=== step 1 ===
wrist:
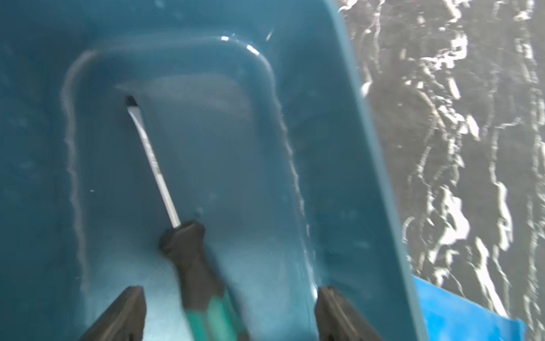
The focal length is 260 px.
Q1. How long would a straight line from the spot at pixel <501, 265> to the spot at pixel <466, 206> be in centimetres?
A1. 5.0 centimetres

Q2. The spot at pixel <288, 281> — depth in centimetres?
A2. 17.2 centimetres

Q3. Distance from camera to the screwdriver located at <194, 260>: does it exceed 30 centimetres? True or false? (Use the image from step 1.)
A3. false

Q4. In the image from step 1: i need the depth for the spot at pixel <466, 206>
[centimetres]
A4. 23.4 centimetres

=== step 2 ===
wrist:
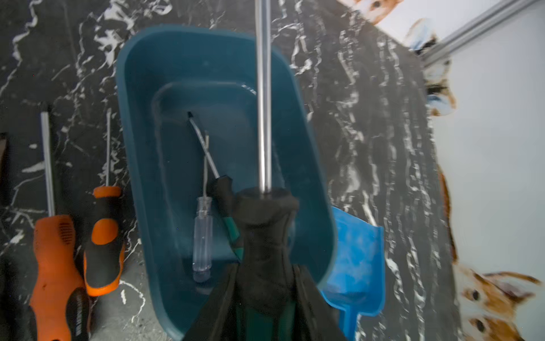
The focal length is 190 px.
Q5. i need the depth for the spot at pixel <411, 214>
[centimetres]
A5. 34.8 centimetres

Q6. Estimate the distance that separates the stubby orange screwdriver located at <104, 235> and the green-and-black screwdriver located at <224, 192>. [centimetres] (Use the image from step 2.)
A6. 10.5 centimetres

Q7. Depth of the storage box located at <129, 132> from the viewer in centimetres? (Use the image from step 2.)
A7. 14.6 centimetres

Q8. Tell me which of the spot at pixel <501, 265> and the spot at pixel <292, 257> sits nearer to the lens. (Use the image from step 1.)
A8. the spot at pixel <292, 257>

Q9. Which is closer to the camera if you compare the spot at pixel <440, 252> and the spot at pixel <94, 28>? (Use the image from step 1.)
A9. the spot at pixel <94, 28>

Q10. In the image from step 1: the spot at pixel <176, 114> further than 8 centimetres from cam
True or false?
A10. true

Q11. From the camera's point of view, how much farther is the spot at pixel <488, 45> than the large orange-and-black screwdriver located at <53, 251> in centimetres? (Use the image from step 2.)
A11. 31.0 centimetres

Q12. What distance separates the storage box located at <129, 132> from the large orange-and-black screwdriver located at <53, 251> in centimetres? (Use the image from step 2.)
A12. 10.0 centimetres

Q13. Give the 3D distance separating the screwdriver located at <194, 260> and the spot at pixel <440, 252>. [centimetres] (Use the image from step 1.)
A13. 18.2 centimetres

